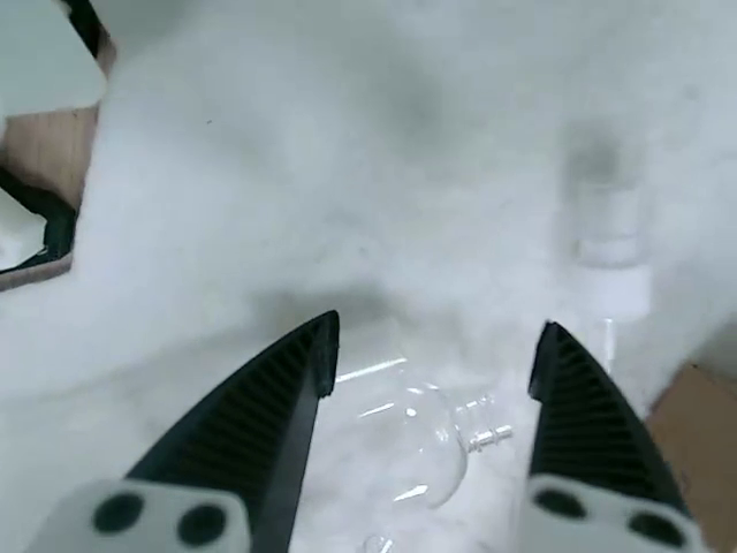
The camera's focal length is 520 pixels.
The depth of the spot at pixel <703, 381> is 19 centimetres.
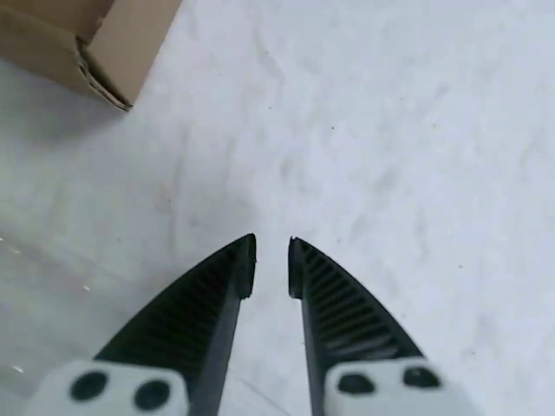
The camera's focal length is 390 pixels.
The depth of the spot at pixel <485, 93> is 19 centimetres.
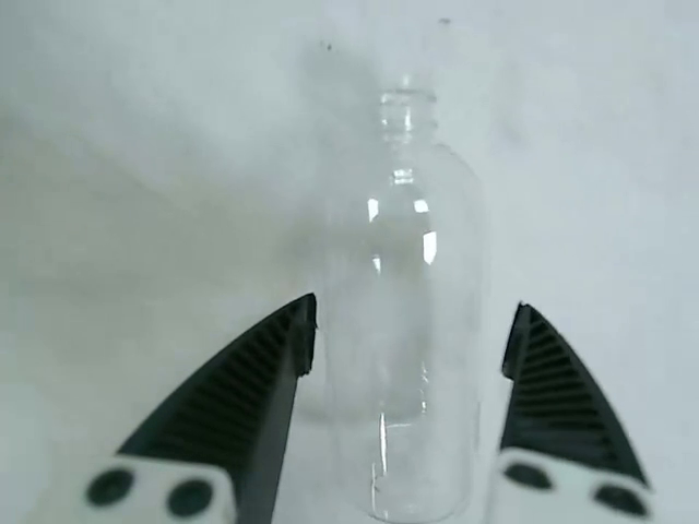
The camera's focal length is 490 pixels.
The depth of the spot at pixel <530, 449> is 8 centimetres.
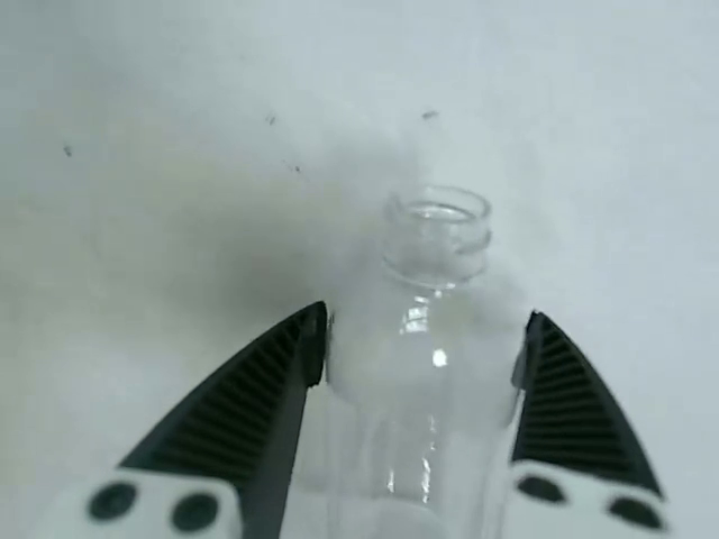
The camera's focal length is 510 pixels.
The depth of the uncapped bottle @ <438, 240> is 12 centimetres.
